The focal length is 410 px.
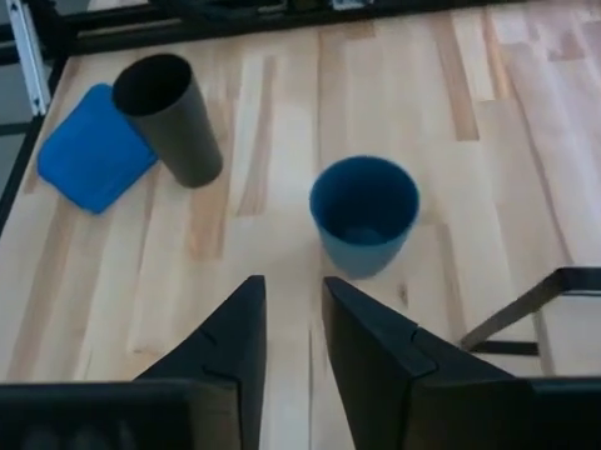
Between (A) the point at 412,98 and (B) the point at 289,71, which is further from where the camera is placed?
(B) the point at 289,71

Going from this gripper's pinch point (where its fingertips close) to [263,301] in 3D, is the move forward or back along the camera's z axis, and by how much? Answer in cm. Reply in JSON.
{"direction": "back", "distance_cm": 2.1}

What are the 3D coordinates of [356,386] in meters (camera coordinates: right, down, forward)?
(0.011, 0.033, 0.084)

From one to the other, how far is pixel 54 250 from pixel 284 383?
0.293m

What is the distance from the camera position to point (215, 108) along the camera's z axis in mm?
501

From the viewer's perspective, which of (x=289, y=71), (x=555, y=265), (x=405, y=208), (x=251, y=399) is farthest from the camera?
(x=289, y=71)

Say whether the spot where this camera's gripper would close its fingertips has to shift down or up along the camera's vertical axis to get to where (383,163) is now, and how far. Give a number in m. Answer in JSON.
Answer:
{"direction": "up", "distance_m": 0.066}

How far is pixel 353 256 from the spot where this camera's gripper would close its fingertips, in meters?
0.207

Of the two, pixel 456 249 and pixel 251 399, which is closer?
pixel 251 399

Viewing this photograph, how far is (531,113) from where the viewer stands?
0.448 meters

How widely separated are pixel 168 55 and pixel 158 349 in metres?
0.271

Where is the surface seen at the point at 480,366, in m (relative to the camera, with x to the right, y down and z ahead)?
(0.028, 0.022, 0.067)

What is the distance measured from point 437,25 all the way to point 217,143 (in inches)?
12.48

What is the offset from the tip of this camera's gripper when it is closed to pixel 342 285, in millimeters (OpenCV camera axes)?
(9, -4, -8)

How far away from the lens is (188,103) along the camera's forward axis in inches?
13.48

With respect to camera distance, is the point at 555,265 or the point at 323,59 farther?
the point at 323,59

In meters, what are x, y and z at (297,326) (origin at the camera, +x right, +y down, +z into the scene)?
(-0.004, 0.092, 0.371)

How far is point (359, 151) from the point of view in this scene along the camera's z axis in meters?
0.449

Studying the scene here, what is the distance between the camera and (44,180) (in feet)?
1.568

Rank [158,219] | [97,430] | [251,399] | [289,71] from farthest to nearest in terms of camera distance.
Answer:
[289,71]
[158,219]
[251,399]
[97,430]

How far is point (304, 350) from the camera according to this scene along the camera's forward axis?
14.20 inches

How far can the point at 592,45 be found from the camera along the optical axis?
47.9 cm

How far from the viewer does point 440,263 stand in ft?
1.262

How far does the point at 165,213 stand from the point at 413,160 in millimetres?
270

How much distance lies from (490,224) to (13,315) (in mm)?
486

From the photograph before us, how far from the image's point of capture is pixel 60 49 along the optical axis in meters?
0.565

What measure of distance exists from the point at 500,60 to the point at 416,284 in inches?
11.46
